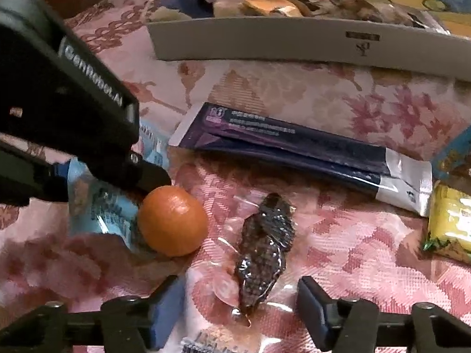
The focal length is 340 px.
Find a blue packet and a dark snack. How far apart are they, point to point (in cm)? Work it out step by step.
Blue packet: at (99, 207), depth ~ 15.4 cm
Dark snack: at (268, 233), depth ~ 17.1 cm
Gap across the image ~ 8.2 cm
Depth gap = 17.1 - 15.4 = 1.7 cm
Distance = sqrt(gap across the image**2 + depth gap**2) = sqrt(8.2**2 + 1.7**2) = 8.4 cm
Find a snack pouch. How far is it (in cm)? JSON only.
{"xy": [467, 230], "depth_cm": 16.7}
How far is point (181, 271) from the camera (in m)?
0.171
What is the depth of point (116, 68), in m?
0.267
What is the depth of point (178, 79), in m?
0.250
